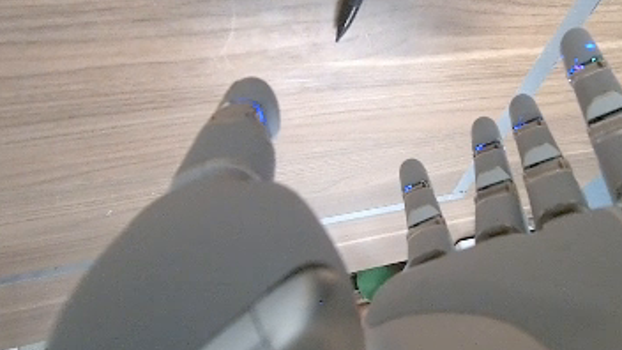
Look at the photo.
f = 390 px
Q: what depth is the spot at x=168, y=69 at
Answer in mm.
A: 220 mm.
Q: closest to cam between the spot at x=416, y=128 and the spot at x=292, y=53?
A: The spot at x=292, y=53.
Q: Is it the case that the spot at x=447, y=32 lies farther from the camera than the spot at x=506, y=98?
A: No.
Q: depth from camera for the spot at x=60, y=281
Answer in mm.
A: 477 mm.
Q: The spot at x=39, y=347 is how far from the camera, in mm?
A: 857 mm.
